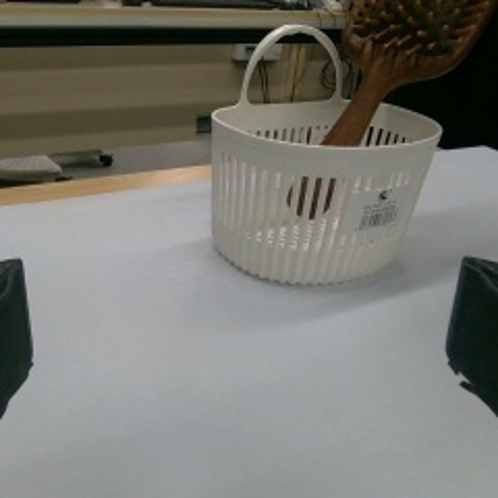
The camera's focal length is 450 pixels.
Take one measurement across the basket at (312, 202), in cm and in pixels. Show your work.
Actual span ~ 15.3 cm
Edge pixels: (220, 110), (404, 231)
Apparent span = sqrt((404 - 220)**2 + (231 - 110)**2) = 220 px
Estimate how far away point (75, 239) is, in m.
0.36
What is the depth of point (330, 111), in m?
0.36
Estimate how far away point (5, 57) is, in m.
1.24
